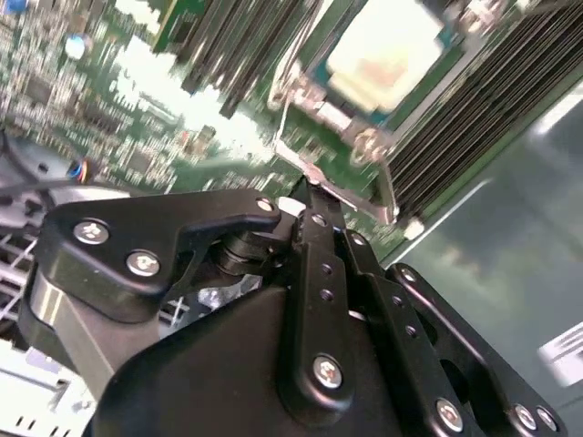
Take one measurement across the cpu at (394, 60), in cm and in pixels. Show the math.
Actual span ≈ 4.3 cm
Endpoints: (349, 26), (420, 80)
Apparent span = sqrt((420 - 349)^2 + (80 - 26)^2) = 89 px
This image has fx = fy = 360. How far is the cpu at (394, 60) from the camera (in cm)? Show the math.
Distance = focal length * actual span / apparent span = 360 * 4.3 / 89 = 17.4 cm
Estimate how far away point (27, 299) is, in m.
0.074
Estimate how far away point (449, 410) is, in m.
0.066
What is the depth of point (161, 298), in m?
0.069
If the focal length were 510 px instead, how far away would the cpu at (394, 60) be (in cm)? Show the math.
Distance = focal length * actual span / apparent span = 510 * 4.3 / 89 = 24.6 cm
